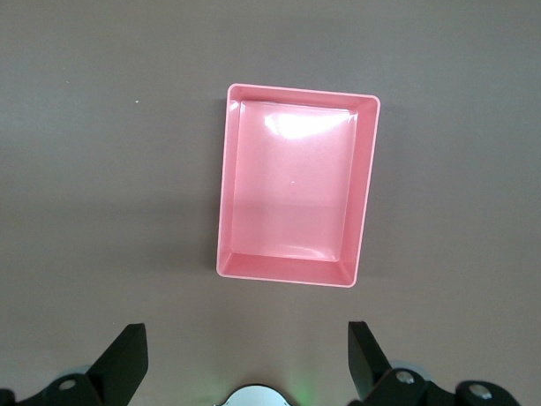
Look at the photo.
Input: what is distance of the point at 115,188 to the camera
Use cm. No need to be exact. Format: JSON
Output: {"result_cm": 66}
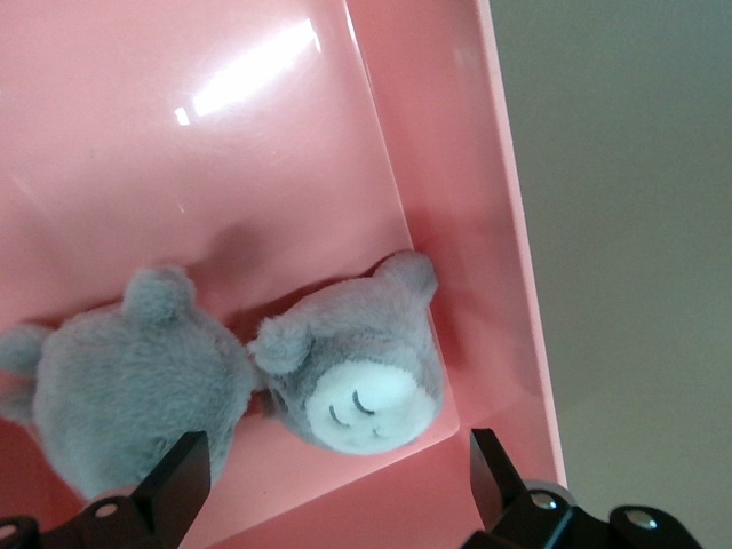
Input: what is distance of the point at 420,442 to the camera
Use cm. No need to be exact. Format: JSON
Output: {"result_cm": 29}
